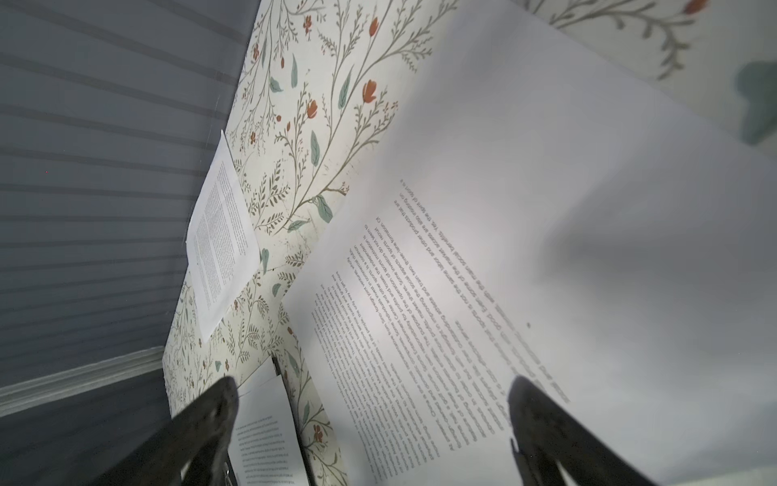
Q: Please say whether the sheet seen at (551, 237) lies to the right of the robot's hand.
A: Yes.
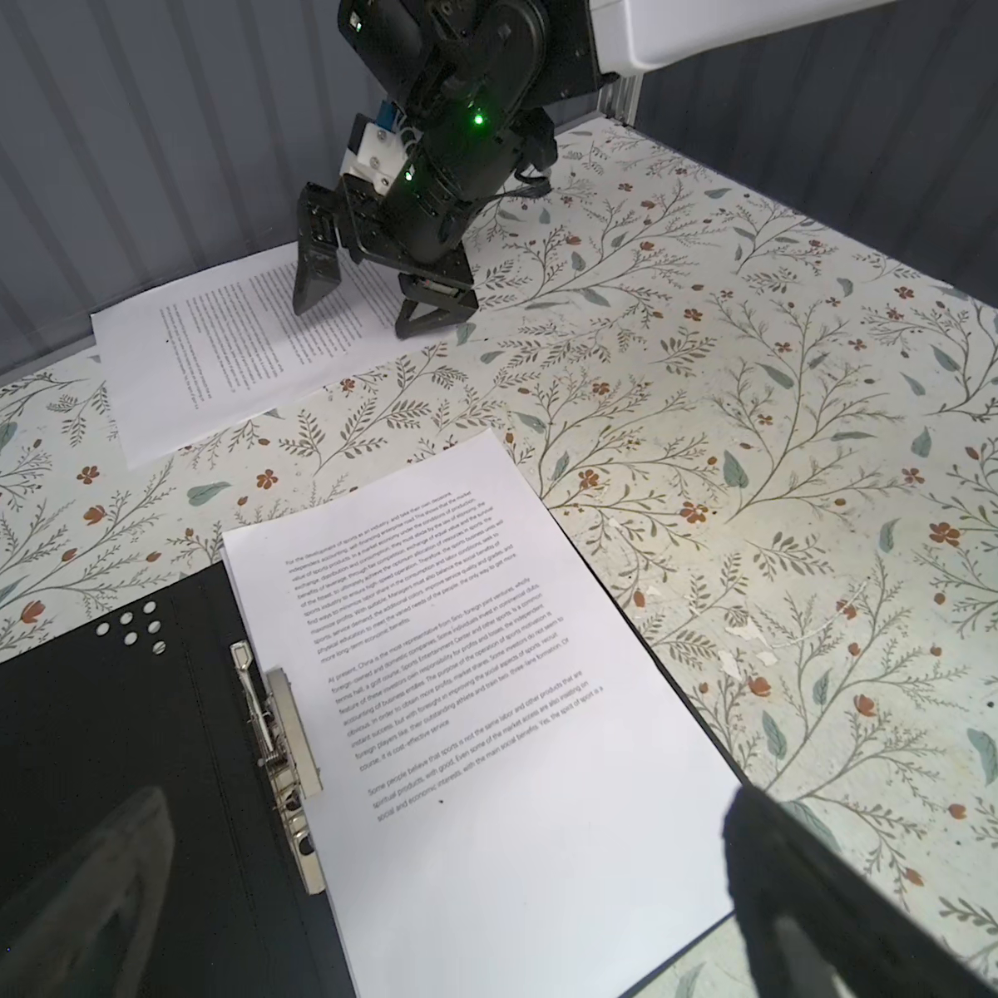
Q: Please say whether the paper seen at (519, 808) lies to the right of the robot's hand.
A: Yes.
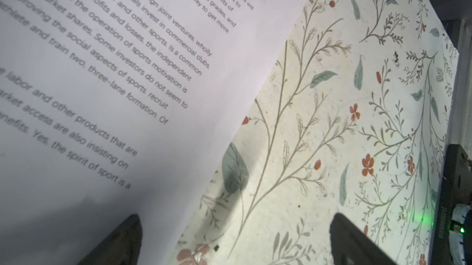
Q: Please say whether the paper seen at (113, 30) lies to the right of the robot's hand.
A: No.
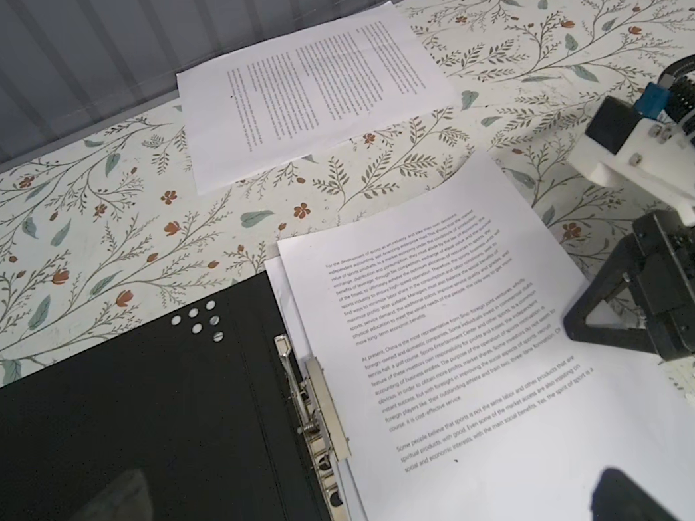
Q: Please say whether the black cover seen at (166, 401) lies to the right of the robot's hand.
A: No.
